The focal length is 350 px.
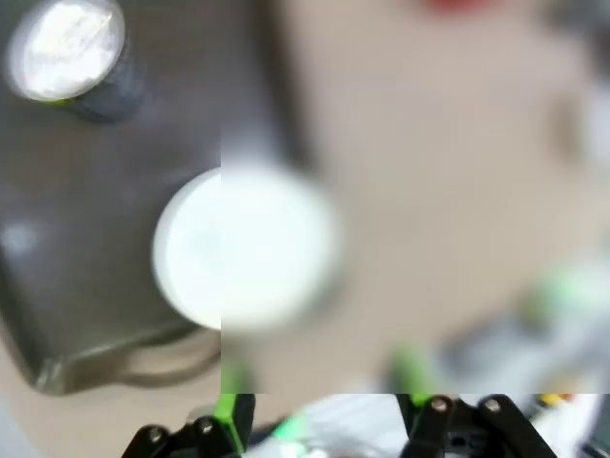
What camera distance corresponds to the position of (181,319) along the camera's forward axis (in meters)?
0.263

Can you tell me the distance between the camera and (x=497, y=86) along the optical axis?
1.295 feet

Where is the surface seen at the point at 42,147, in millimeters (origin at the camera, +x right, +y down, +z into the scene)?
(-184, -59, 195)

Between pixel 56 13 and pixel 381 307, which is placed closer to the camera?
pixel 56 13

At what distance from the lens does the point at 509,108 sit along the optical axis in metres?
0.408

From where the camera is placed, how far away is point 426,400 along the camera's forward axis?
9.6 centimetres

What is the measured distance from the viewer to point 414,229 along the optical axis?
1.216 ft

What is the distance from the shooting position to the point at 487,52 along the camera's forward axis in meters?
0.380

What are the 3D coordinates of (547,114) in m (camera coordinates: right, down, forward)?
(0.366, -0.174, 0.425)

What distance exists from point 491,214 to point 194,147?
373 millimetres

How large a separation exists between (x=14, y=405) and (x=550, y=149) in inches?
28.93

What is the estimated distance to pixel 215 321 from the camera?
27.8 cm

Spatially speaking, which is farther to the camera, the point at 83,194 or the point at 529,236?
the point at 529,236

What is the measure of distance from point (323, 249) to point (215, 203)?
4.18 inches

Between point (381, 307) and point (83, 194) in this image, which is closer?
point (83, 194)

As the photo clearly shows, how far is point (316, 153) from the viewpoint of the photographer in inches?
11.66

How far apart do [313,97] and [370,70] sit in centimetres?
7.1

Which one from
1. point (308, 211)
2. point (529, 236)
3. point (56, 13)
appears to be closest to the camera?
point (56, 13)

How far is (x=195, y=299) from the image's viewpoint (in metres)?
0.265

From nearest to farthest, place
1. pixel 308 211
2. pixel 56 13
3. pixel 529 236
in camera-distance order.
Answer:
pixel 56 13
pixel 308 211
pixel 529 236

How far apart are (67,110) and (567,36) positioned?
0.661m

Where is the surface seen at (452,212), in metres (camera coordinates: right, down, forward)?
(0.174, -0.020, 0.391)

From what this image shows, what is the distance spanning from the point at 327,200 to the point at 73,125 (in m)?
0.214
